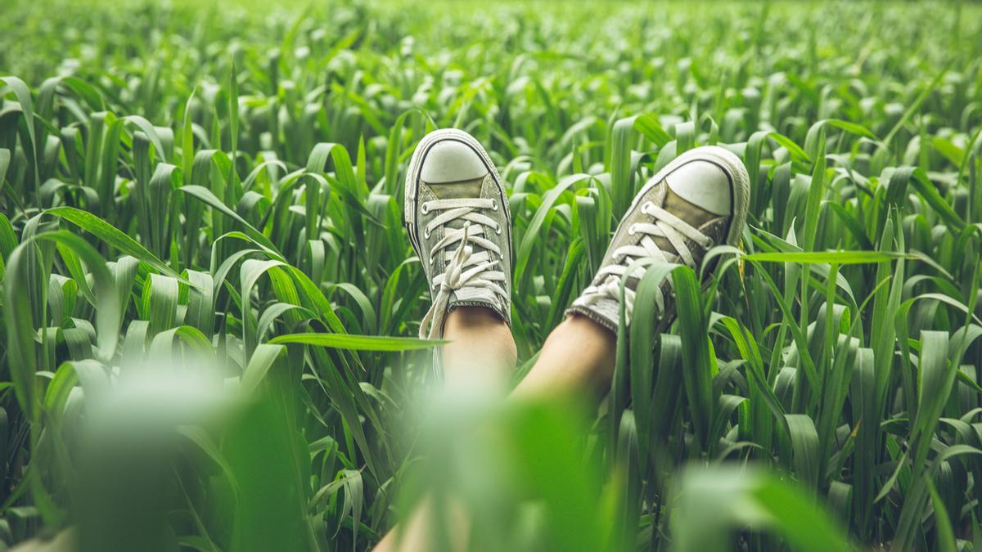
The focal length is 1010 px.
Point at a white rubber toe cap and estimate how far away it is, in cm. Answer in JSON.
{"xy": [702, 186], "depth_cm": 93.4}
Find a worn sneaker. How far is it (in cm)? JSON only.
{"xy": [460, 227], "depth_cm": 102.7}
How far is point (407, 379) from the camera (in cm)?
98.2
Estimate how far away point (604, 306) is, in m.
0.86
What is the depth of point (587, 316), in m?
0.86
